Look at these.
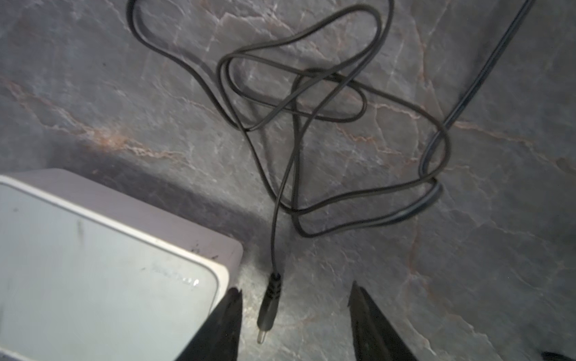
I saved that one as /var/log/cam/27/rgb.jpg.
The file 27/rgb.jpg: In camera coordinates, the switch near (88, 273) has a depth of 9.6 cm.
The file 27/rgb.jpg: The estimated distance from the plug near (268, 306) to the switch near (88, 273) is 7.5 cm.
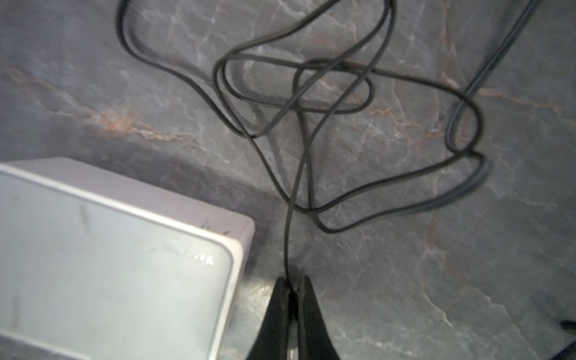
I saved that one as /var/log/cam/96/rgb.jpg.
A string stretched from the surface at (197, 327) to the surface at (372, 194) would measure 9.0 cm.
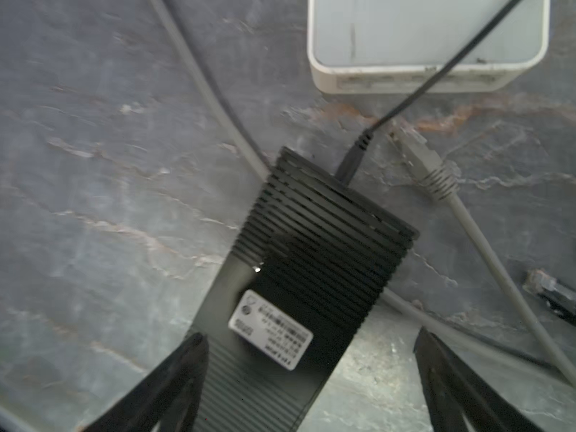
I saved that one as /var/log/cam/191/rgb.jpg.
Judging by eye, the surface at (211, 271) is 15.1 cm from the camera.
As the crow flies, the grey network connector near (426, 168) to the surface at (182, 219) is 14.1 cm.
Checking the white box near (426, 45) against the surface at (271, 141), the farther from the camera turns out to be the surface at (271, 141).
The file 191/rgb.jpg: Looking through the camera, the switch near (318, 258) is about 11.1 cm away.
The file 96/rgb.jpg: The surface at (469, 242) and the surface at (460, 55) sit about 7.8 cm from each other.
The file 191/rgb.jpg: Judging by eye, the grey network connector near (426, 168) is 11.9 cm from the camera.
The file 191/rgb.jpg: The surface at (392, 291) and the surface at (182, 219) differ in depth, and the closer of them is the surface at (392, 291).
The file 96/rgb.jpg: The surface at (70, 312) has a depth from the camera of 8.2 cm.
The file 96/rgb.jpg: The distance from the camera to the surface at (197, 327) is 8.0 cm.
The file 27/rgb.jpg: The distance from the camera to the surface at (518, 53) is 9.3 cm.
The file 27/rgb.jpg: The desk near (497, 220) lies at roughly 10.4 cm from the camera.
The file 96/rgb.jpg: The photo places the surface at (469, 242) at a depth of 9.5 cm.
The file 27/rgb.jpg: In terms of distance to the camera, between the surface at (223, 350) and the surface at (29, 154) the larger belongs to the surface at (29, 154).
